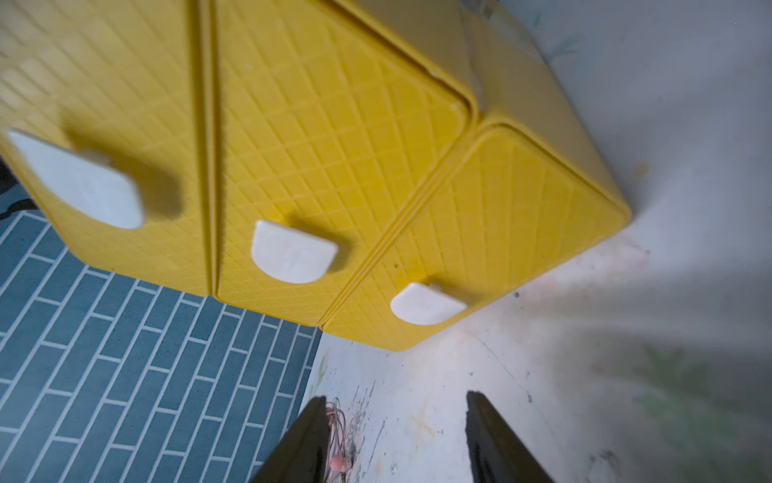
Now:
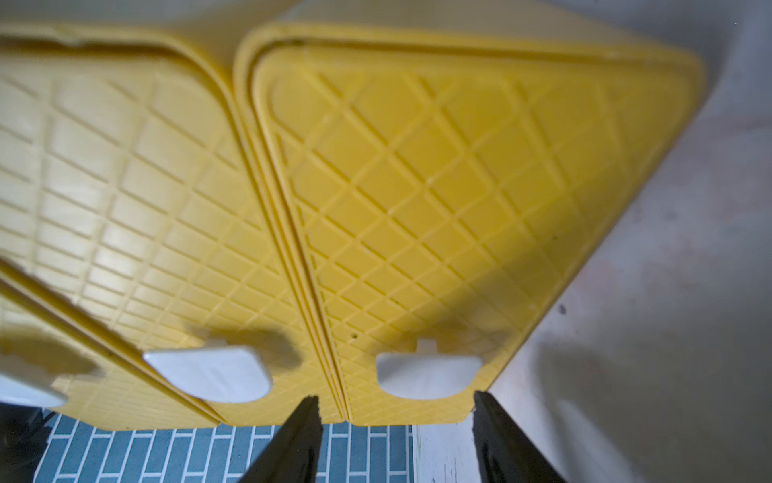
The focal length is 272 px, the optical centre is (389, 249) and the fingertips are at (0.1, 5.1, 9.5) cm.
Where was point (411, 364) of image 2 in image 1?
[426, 294]
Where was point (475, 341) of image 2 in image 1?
[461, 296]
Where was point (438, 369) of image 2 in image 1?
[439, 303]
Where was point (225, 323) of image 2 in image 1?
[323, 223]
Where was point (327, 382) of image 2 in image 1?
[341, 291]
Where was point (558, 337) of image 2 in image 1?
[508, 308]
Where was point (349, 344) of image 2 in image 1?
[386, 270]
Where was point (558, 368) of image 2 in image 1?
[500, 326]
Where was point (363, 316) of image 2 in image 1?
[414, 256]
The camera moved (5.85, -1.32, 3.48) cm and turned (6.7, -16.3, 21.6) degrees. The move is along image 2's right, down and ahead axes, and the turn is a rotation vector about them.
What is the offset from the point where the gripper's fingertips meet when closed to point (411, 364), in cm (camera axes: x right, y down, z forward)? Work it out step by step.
In image 1: (426, 294)
Lens distortion: small
Corrected for the turn = (426, 294) rotated by (-6.7, 16.3, -21.6) degrees = (533, 298)
Parallax in x = 533 - 411 = 122 px
Pixels from centre = 533 - 389 = 144 px
Depth = (focal length × move right - pixels from centre × move ahead) / parallax = (272 × 5.85 - 144 × 3.48) / 122 = (1591.2 - 501.12) / 122 = 1090.08 / 122 = 8.9 cm
Right of the camera ≈ 0.7 cm
Down from the camera ≈ 3.5 cm
Offset = (right, down, depth) - fingertips = (0.7, 3.5, 8.9) - (0.1, 5.1, 9.5) = (0.6, -1.6, -0.6) cm
Between the fingers? maybe
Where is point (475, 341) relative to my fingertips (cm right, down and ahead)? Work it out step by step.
In image 1: (461, 296)
Lens distortion: small
Corrected for the turn = (461, 296) rotated by (-6.7, 16.3, -21.6) degrees = (576, 287)
Parallax in x = 576 - 475 = 101 px
Pixels from centre = 576 - 389 = 187 px
Depth = (focal length × move right - pixels from centre × move ahead) / parallax = (272 × 5.85 - 187 × 3.48) / 101 = (1591.2 - 650.76) / 101 = 940.44 / 101 = 9.3 cm
Right of the camera ≈ 2.9 cm
Down from the camera ≈ 2.9 cm
Offset = (right, down, depth) - fingertips = (2.9, 2.9, 9.3) - (0.1, 5.1, 9.5) = (2.8, -2.2, -0.2) cm
Between the fingers? no
